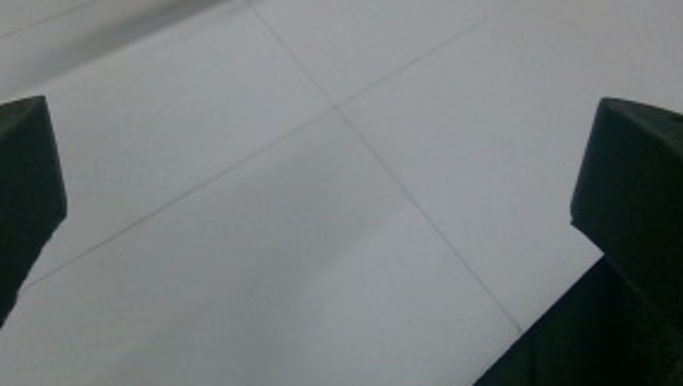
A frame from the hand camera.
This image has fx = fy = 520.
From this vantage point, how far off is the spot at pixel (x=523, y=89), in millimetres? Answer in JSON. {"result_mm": 237}
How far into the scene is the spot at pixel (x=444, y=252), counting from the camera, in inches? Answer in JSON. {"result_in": 7.6}
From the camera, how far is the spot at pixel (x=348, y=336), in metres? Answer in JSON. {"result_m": 0.170}
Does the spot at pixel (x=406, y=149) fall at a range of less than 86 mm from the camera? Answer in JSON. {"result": false}
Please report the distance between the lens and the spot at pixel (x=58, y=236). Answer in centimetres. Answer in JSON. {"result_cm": 15.6}
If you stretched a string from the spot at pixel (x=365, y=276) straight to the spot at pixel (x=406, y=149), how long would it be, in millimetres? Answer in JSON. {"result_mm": 55}
